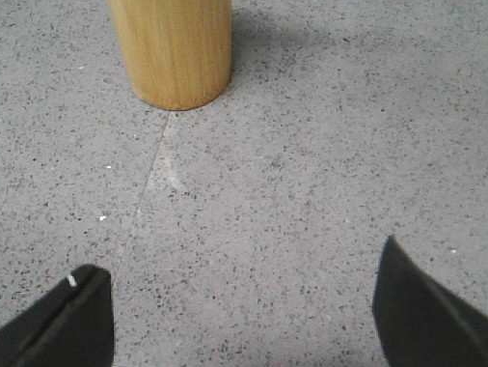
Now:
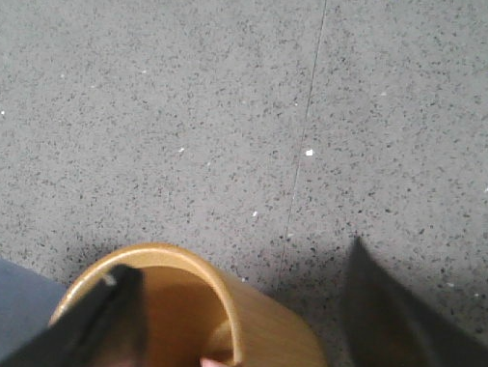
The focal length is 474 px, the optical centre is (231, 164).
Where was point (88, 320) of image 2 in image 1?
on the gripper
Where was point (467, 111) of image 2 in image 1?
out of view
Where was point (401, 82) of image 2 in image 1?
out of view
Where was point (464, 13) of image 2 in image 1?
out of view
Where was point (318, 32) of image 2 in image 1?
out of view
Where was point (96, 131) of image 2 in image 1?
out of view
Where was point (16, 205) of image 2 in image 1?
out of view
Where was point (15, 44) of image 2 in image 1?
out of view
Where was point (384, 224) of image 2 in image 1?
out of view
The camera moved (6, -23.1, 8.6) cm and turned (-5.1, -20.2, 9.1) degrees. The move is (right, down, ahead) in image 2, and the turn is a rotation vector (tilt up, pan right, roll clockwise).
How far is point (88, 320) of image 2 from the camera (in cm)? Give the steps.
In image 1: it moves with the camera, so can't triangulate
Estimated depth ≈ 8.5 cm
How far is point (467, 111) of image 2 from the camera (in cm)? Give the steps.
In image 1: out of view, so can't triangulate
Estimated depth ≈ 29.2 cm
